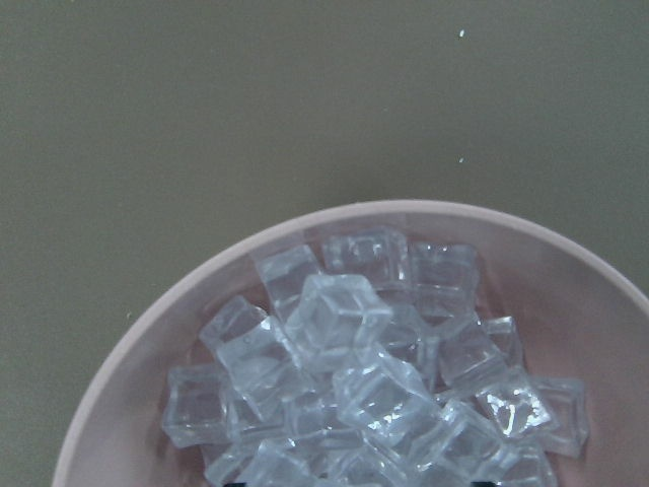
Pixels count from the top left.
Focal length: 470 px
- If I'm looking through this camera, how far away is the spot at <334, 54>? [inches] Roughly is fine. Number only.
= 9
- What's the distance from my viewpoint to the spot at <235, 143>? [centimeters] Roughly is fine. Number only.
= 22
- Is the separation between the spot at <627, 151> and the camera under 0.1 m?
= Nope
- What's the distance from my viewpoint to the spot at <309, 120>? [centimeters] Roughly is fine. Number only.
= 22
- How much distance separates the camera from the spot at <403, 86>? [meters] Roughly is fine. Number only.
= 0.23
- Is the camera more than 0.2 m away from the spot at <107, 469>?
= Nope
